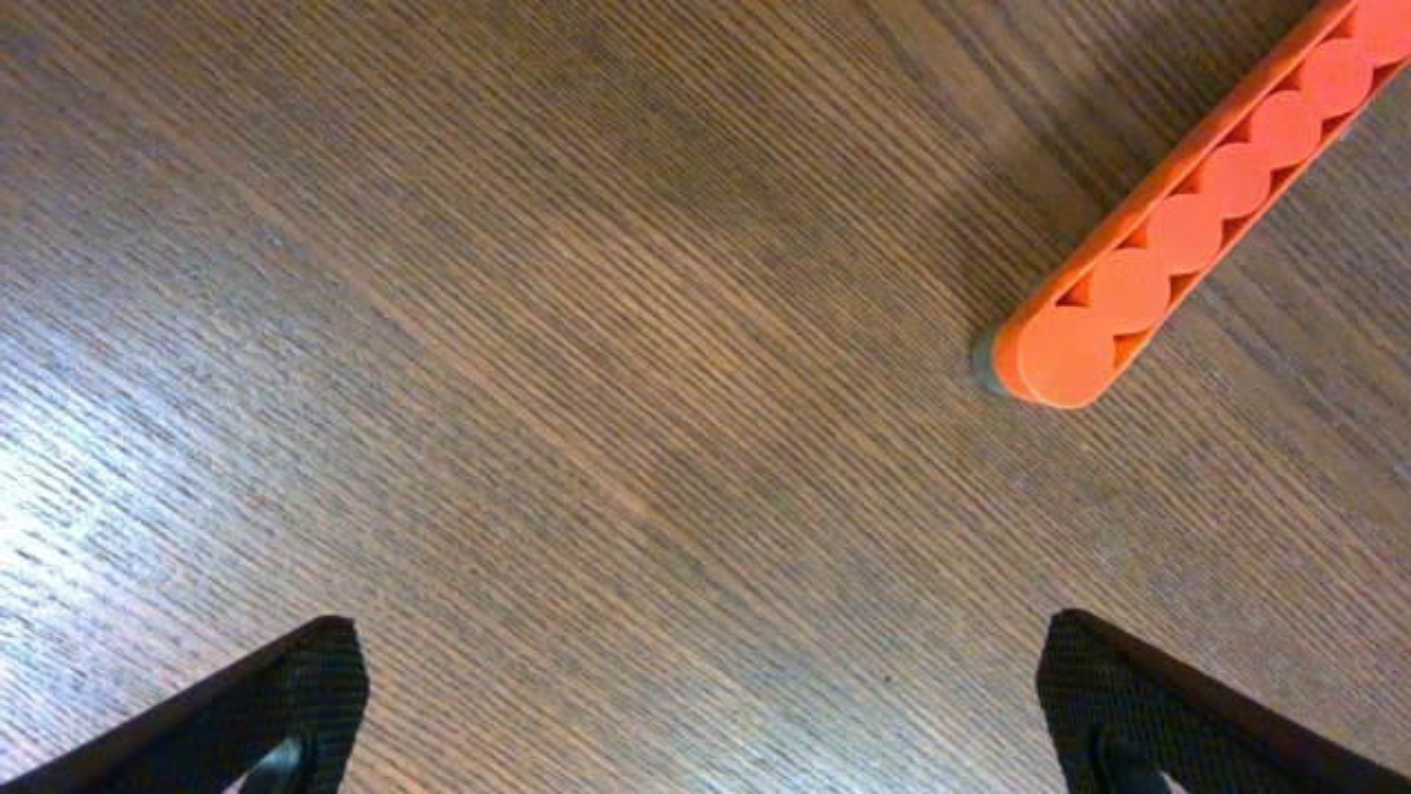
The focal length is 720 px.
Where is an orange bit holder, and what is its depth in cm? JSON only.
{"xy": [1054, 353], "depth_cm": 12.6}
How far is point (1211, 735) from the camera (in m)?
0.065
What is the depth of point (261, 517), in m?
0.139
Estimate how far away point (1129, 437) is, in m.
0.151
